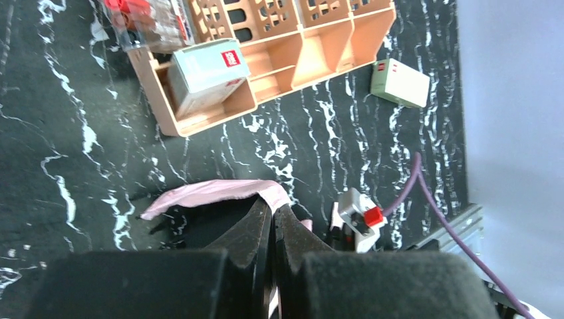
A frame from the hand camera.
### I'd like the distance from the camera to the spot at (282, 216).
106 mm

### Give me the range from the camera to the spot at (372, 188).
520 mm

### Has the spot at (65, 179) got more than 170 mm of space between it and the camera? True or false?
true

### What distance is the spot at (431, 28) from the camera at?
568 mm

### At what distance from the camera does the spot at (535, 94) appear?
559 mm

